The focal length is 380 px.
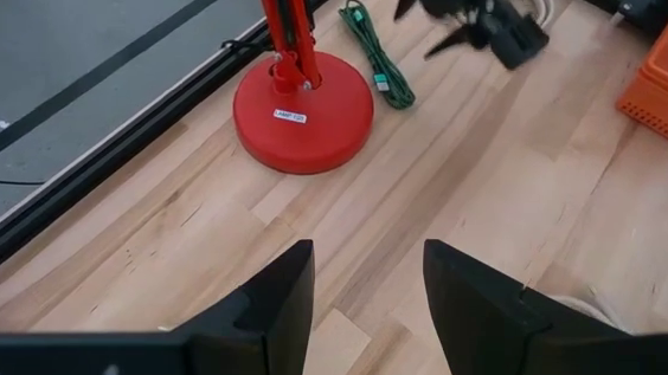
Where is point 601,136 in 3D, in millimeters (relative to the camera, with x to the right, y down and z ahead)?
(302, -58, 428)

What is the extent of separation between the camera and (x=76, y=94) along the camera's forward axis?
4.875ft

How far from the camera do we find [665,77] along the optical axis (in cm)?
37.9

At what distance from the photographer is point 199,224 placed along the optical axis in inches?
14.30

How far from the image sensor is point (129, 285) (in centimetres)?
33.6

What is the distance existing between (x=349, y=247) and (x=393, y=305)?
65 mm

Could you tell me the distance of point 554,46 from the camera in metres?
0.49

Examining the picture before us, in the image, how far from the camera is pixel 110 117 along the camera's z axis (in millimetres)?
1445

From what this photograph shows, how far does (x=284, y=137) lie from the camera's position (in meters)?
0.38

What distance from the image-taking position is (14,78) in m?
1.51

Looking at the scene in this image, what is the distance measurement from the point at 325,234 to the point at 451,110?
20.7 cm

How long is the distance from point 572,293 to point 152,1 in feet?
6.45

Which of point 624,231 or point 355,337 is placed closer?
point 355,337

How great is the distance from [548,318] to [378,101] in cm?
39.3

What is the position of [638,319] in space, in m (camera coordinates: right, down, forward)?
(0.276, 0.120, 0.340)

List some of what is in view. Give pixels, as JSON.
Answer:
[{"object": "green cable", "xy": [377, 58]}]

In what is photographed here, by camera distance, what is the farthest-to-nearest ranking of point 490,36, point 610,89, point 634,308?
point 610,89
point 634,308
point 490,36

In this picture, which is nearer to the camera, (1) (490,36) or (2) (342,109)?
(1) (490,36)
